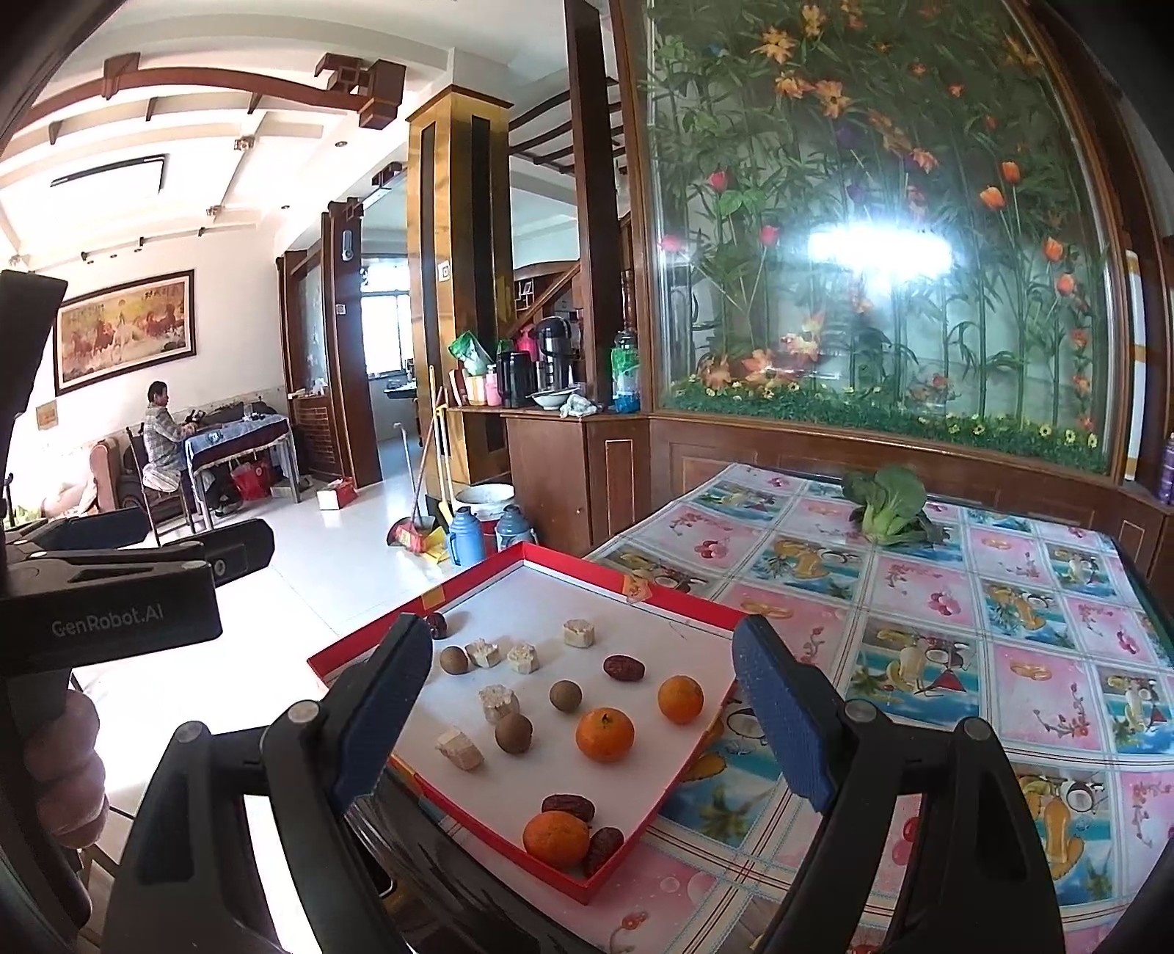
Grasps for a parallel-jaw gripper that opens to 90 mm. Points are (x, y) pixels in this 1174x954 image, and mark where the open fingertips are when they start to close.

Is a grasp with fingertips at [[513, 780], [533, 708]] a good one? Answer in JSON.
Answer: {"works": true}

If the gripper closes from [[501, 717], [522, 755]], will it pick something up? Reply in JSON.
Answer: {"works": false, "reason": "blocked"}

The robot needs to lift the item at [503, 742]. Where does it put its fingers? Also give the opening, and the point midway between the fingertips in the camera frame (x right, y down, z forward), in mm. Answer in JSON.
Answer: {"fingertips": [[491, 754], [535, 726]], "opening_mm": 36, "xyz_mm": [-43, 152, 252]}

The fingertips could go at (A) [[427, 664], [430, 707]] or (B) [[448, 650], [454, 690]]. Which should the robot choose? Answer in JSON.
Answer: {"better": "B", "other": "misses"}

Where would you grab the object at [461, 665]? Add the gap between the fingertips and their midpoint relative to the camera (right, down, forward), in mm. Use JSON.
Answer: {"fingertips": [[435, 664], [475, 674]], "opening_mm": 34, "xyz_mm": [-95, 130, 313]}

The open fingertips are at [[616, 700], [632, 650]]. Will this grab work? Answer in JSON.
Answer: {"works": true}

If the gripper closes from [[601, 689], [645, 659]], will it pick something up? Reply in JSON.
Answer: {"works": true}

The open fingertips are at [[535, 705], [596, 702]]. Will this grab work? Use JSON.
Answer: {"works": true}

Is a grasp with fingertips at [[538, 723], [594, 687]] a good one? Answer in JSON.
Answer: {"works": true}

